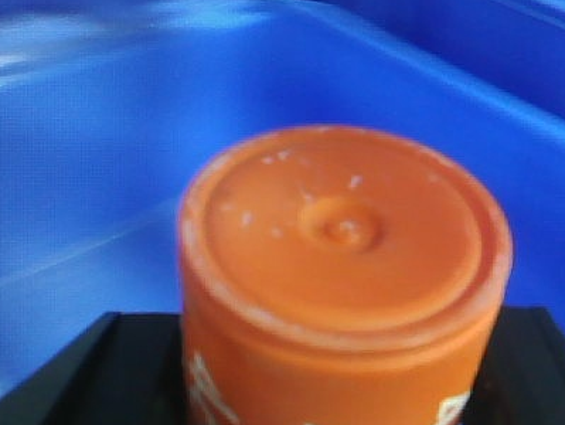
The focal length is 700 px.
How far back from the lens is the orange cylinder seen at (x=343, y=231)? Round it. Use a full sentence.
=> From the lens, the orange cylinder seen at (x=343, y=231) is about 0.09 m away.
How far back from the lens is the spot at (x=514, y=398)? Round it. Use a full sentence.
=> From the lens, the spot at (x=514, y=398) is about 0.09 m away.
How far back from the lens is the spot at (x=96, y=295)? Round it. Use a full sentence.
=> From the lens, the spot at (x=96, y=295) is about 0.52 m away.
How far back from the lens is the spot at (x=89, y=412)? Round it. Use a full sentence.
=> From the lens, the spot at (x=89, y=412) is about 0.09 m away.
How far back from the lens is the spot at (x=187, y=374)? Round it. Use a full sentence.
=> From the lens, the spot at (x=187, y=374) is about 0.10 m away.
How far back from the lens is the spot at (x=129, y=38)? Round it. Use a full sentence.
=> From the lens, the spot at (x=129, y=38) is about 0.49 m away.
